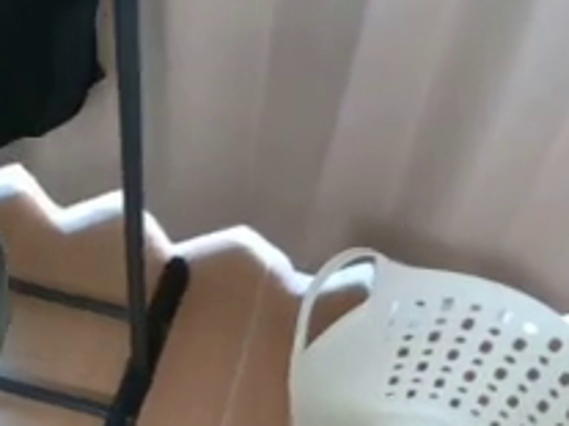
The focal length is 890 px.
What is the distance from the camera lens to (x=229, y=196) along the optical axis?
4.262 feet

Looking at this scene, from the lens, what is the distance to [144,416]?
120.5 centimetres

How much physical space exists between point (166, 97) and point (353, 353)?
412 mm

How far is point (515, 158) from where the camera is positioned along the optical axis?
1.14 metres

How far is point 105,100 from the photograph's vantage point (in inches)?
49.11

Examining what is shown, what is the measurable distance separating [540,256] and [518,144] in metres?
0.22

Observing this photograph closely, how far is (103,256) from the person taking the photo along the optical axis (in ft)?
4.43

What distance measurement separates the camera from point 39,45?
931mm

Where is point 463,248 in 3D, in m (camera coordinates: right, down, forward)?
(0.259, 0.054, 1.281)

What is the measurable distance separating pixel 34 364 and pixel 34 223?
244 mm

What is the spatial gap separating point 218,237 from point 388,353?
37.0 cm

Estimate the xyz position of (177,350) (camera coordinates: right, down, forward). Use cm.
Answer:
(-15.4, 20.1, 127.4)

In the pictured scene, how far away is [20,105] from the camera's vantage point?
0.97 m

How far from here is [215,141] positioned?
4.009 ft

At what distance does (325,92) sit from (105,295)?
0.46 metres

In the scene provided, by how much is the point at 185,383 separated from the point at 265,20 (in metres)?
0.51

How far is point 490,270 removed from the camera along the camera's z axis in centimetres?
130.6

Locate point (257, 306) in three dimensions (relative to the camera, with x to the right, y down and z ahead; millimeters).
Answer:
(-40, 144, 1337)
